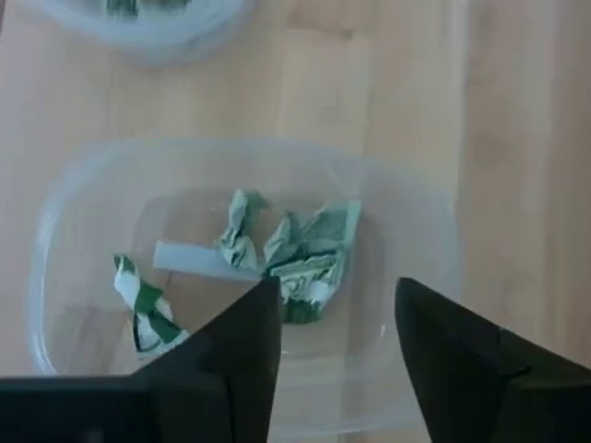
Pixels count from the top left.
Is the silvery strip at (202, 260) still farther away than 3.1 centimeters along the line the tool tip is pointing? Yes or no?
Yes.

How far laterally do the gripper fingers have to travel to be aligned with the silvery strip at (202, 260)? (Unit: centimetres)
Left 6 centimeters.

